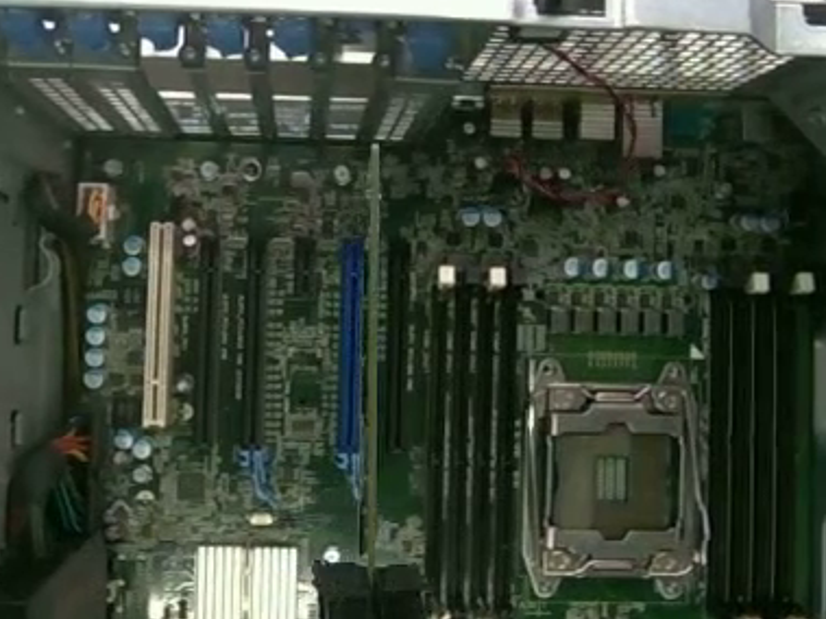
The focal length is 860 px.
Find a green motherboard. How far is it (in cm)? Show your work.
Location: (351, 336)
Edges: (93, 433), (732, 419)
Size in pixels = sqrt((732 - 93)^2 + (433 - 419)^2) = 639 px
Real size ≈ 27.5 cm
Depth = focal length * real size / size in pixels = 860 * 27.5 / 639 = 37.0 cm
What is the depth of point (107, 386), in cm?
36.8
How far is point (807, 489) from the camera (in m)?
0.376
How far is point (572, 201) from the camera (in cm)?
37.9
